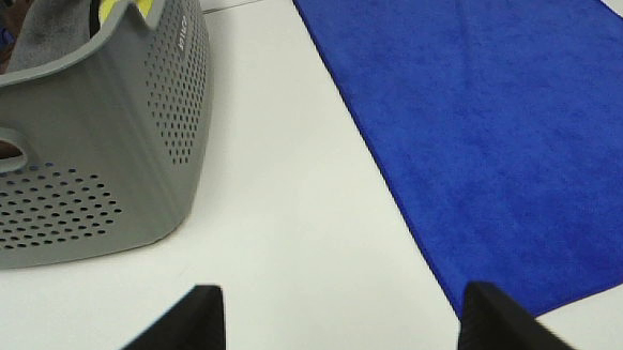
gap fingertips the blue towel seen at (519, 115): 44.3 centimetres
